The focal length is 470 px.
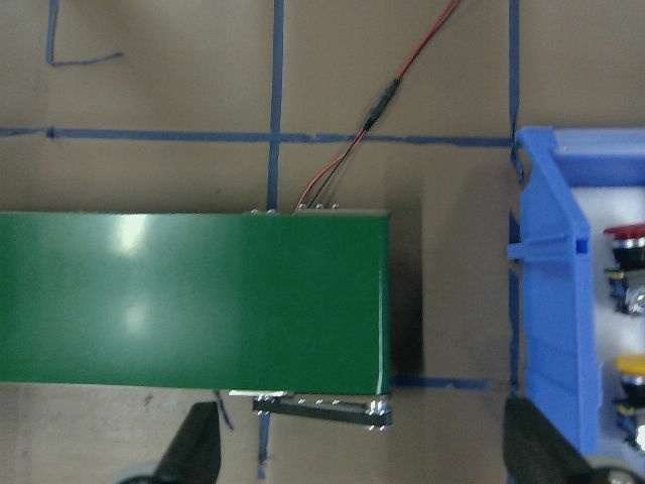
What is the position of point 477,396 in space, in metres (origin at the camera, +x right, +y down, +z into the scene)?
(0.147, 0.149, 0.451)

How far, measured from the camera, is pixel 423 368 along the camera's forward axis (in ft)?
1.49

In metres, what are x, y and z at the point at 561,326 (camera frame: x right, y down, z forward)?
(0.181, 0.064, 0.358)

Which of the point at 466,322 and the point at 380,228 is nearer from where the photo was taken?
the point at 380,228

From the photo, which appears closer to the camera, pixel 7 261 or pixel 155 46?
pixel 7 261

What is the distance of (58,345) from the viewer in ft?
1.33

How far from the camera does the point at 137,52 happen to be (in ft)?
1.60

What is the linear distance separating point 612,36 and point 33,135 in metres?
0.60

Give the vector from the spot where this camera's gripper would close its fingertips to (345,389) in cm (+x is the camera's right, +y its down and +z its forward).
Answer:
(0.5, 6.4, 22.7)

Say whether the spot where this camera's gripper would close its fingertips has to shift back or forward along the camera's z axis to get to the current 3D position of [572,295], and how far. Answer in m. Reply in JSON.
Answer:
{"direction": "forward", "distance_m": 0.162}

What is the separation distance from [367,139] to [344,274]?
152mm

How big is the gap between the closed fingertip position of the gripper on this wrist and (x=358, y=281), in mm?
236

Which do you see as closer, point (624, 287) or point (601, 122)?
point (624, 287)

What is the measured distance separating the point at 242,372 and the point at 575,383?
0.841 feet

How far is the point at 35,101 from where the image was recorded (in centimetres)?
49.0

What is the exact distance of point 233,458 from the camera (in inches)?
18.17

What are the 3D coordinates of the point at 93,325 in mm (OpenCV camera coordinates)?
(-200, 72, 404)

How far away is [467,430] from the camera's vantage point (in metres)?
0.45

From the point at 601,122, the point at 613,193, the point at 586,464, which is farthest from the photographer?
the point at 601,122

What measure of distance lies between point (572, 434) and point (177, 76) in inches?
18.70

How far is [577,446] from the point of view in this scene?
1.047ft

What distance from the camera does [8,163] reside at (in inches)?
19.21

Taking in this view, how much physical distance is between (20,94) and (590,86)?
0.58 m

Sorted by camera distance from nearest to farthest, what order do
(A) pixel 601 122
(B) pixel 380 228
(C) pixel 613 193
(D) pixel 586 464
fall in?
(D) pixel 586 464
(B) pixel 380 228
(C) pixel 613 193
(A) pixel 601 122

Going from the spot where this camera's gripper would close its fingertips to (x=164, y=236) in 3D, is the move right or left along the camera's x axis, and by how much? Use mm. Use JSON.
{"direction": "left", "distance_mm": 150}

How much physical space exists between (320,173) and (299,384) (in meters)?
0.20

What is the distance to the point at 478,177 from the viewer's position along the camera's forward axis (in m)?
0.46
